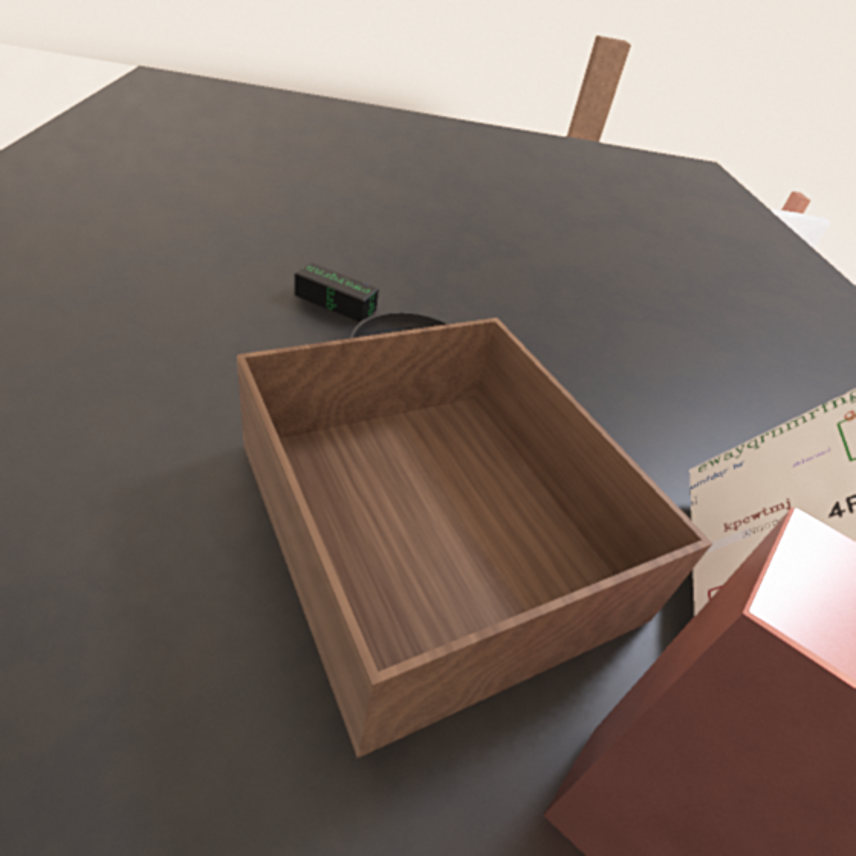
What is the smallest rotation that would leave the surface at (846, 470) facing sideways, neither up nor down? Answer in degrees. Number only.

30

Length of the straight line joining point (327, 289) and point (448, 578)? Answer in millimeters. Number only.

233

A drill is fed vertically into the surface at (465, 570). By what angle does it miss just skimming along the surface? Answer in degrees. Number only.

90

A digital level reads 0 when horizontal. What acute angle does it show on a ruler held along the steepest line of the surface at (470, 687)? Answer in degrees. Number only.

90

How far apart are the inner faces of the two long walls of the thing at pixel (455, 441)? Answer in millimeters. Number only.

138

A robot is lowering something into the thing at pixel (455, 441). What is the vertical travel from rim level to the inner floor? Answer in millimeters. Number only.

57

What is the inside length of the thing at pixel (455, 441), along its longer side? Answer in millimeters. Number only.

159

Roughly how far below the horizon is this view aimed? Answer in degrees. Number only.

42

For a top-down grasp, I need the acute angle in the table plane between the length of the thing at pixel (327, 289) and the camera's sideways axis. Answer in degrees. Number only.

26

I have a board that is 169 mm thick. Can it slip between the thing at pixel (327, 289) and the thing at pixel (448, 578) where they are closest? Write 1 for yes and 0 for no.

0

